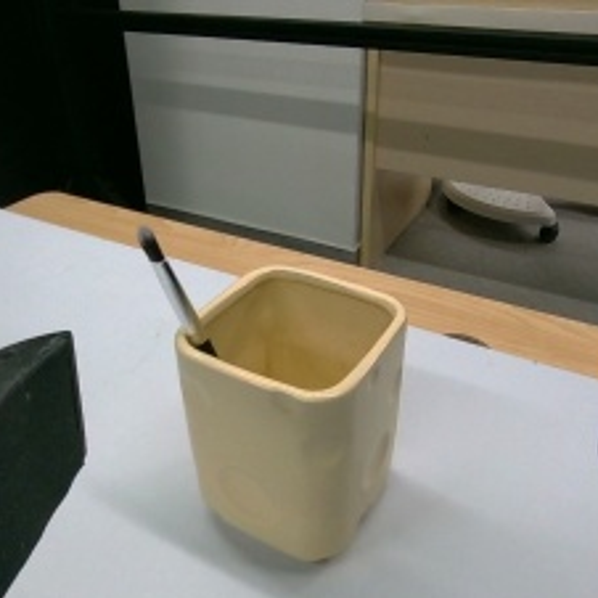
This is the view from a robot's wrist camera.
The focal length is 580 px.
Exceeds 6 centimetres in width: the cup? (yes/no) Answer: Yes
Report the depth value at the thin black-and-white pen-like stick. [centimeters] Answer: 23.7 centimetres
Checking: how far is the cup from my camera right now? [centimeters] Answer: 20.7 centimetres
